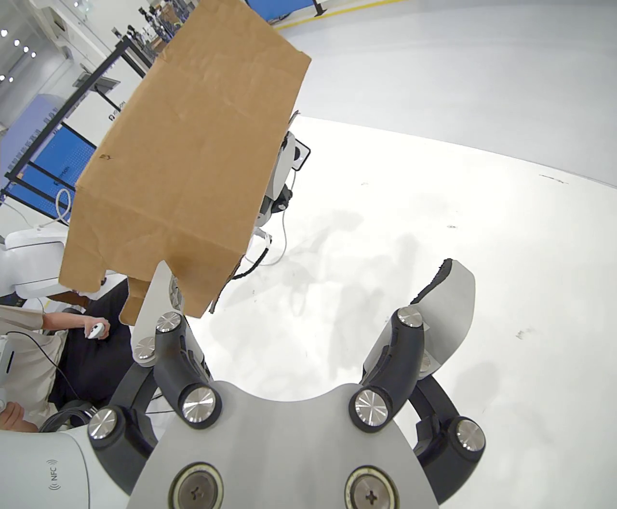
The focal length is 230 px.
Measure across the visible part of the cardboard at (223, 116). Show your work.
Physical size ≈ 18.3 cm
Endpoints: (125, 274), (276, 31)
Apparent size = √((276 − 125)² + (274 − 31)²) = 286 px
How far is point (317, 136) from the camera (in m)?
0.60
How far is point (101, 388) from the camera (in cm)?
82.9
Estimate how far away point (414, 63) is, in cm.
155.8
